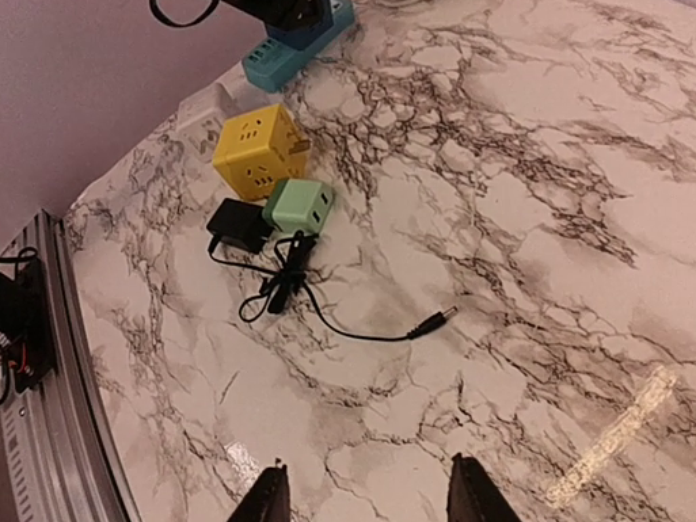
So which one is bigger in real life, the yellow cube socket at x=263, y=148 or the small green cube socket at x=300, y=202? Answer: the yellow cube socket
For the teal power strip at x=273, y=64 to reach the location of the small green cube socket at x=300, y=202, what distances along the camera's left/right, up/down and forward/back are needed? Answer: right by 5.1 cm, down by 17.4 cm, back by 13.6 cm
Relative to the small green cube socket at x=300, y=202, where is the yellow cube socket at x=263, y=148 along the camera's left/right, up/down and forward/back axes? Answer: left by 3.1 cm, up by 4.5 cm, forward by 0.3 cm
